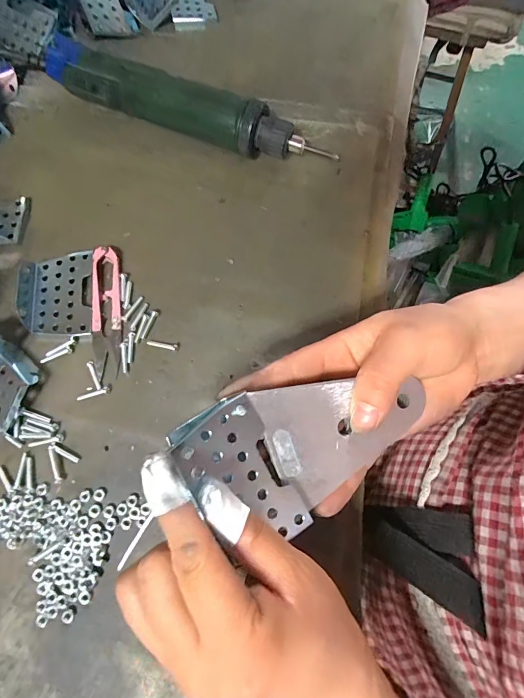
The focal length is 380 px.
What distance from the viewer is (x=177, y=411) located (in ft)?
0.874

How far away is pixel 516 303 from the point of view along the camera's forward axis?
0.799 feet

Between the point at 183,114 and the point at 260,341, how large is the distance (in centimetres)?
20.7

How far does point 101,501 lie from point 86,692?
0.102m

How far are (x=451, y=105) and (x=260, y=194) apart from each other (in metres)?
1.029

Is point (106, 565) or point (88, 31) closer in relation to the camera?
point (106, 565)

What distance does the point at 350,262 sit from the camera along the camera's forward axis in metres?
0.306

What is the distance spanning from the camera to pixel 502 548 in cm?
21.8

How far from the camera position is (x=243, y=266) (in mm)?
301

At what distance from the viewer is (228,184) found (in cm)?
32.4

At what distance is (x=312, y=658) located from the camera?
0.144m

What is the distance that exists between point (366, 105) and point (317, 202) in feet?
0.383

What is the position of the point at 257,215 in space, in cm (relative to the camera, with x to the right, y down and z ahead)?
(-0.4, -11.1, 31.7)

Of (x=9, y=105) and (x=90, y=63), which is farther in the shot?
(x=9, y=105)

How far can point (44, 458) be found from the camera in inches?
10.06

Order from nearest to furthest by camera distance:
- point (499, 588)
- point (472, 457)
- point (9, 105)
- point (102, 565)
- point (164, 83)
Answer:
point (499, 588)
point (102, 565)
point (472, 457)
point (164, 83)
point (9, 105)

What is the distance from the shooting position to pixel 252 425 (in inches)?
7.26

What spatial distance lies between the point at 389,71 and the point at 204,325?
0.318 meters

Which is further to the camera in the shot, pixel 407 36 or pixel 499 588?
pixel 407 36

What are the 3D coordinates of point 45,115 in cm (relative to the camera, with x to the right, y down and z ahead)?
(-20.1, -21.6, 35.3)

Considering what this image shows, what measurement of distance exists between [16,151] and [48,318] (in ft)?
0.567

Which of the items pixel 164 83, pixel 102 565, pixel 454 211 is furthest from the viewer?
pixel 454 211

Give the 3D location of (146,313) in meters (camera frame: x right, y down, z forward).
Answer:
(-0.086, -0.026, 0.285)
